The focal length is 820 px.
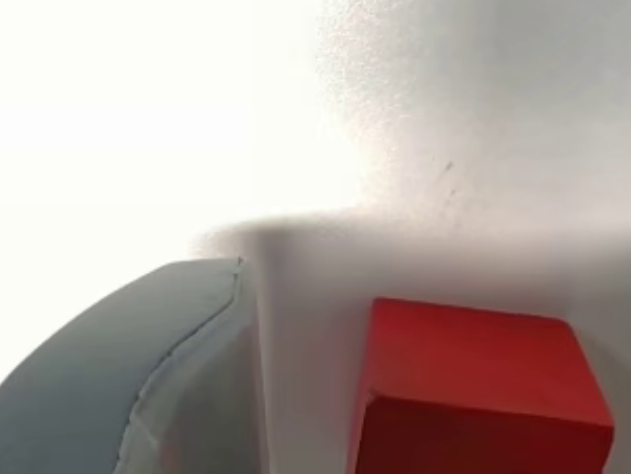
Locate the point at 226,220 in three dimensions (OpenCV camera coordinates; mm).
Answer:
(-18, -3, 164)

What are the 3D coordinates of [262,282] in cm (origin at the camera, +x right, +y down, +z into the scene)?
(-1.1, 1.0, 16.8)

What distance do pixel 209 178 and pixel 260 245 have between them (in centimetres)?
1.7

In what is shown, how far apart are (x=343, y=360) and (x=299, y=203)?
3.6 centimetres

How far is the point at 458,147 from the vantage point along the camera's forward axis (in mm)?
156

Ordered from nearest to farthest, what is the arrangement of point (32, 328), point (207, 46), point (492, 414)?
point (492, 414) → point (207, 46) → point (32, 328)

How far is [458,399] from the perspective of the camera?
0.133 meters

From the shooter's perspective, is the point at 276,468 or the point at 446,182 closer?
the point at 446,182

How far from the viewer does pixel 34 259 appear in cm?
17.0

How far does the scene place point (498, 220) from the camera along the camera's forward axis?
16.1 cm

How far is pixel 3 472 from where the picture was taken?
0.257 ft

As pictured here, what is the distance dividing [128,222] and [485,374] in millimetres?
76

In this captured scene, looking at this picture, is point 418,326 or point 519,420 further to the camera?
point 418,326

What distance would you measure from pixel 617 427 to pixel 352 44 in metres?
0.097

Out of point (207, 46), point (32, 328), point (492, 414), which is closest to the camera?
point (492, 414)

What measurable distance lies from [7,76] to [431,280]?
9.2 cm

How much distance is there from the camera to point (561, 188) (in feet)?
0.518

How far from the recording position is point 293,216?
0.535ft

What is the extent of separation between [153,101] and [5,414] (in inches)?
3.30

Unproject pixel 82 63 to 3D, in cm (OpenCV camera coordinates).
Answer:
(-4.4, -3.2, 15.6)

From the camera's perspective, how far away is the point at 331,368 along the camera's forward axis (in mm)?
174

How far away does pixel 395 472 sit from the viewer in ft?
0.449
